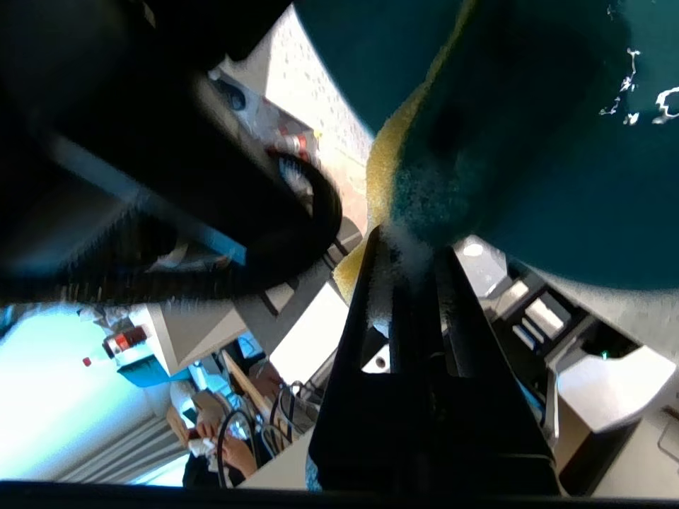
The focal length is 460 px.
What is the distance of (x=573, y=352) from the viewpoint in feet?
3.37

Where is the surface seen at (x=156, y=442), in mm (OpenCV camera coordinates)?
(-1750, 1807, 4448)

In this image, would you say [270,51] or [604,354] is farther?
[604,354]

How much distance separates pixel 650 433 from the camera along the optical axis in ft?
3.54

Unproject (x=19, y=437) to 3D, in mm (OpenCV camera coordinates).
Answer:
(-2468, 1419, 3623)

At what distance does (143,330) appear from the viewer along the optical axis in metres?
1.72

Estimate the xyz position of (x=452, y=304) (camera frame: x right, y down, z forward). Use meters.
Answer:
(0.024, 0.011, 0.097)

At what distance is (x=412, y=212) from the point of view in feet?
0.34

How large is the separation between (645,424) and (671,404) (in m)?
0.11

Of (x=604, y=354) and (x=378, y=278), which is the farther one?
(x=604, y=354)

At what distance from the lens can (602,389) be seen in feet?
3.24

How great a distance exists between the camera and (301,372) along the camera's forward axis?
0.49m

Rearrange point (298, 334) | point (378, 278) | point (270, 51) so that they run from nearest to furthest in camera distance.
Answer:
point (378, 278) < point (270, 51) < point (298, 334)

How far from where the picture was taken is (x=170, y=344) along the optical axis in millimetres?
1660

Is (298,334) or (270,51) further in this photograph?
(298,334)

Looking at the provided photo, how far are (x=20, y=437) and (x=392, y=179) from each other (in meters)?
4.55

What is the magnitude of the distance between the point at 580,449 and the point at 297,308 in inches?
36.58

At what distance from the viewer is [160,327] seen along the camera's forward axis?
157.4 cm

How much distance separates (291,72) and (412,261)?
286 mm

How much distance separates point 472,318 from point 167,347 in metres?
1.71

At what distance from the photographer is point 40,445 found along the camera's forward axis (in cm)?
377.7

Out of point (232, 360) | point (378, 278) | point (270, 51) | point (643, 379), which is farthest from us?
point (232, 360)

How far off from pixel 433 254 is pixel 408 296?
0.48 inches
